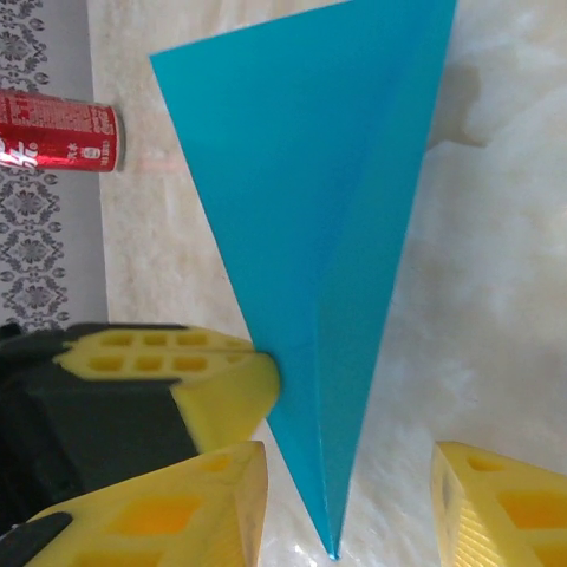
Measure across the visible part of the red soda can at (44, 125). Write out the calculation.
Physical span ≈ 6.4 cm
Edges: (42, 169), (47, 96)
Span in the image = √((47 - 42)² + (169 - 96)²) = 73 px
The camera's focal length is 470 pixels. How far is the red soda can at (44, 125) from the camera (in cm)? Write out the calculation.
Depth = focal length × physical span / span in the image = 470 × 6.4 / 73 = 41.2 cm
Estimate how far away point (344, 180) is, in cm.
14.1
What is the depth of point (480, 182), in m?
0.15
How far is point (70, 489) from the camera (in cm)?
13.0
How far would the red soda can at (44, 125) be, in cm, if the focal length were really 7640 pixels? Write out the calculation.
Depth = focal length × physical span / span in the image = 7640 × 6.4 / 73 = 669.8 cm
